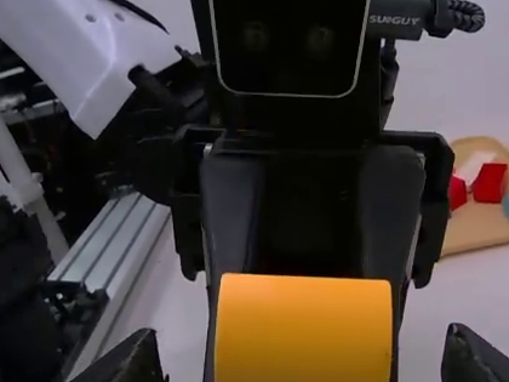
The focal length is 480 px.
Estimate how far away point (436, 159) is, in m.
0.17
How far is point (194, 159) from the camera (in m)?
0.16
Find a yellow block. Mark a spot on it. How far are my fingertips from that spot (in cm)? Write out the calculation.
Where the fingertips would meet: at (303, 352), depth: about 9.5 cm
Yellow block: at (302, 342), depth: about 8.5 cm
Ahead = object depth - fingertip depth = 8.5 - 9.5 = -1.0 cm
Right of the fingertips: about 0.0 cm
Down from the fingertips: about -0.5 cm
Straight-line distance = sqrt(ahead^2 + right^2 + down^2) = sqrt((-1.0)^2 + 0.0^2 + (-0.5)^2) = 1.1 cm
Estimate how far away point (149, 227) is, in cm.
68.9
